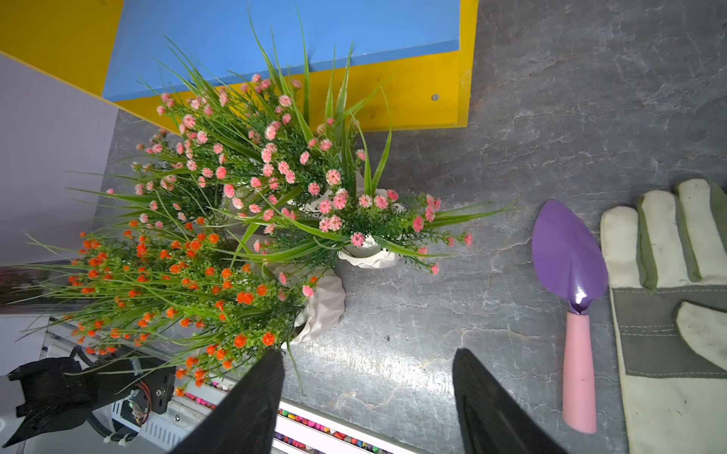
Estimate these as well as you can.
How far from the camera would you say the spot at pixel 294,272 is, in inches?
about 9.2 in

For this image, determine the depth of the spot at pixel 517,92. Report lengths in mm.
about 316 mm

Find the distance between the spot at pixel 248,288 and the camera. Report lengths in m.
about 0.232 m

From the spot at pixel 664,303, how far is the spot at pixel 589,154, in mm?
about 152 mm

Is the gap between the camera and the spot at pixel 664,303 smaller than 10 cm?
no

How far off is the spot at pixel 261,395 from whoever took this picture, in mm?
about 81 mm

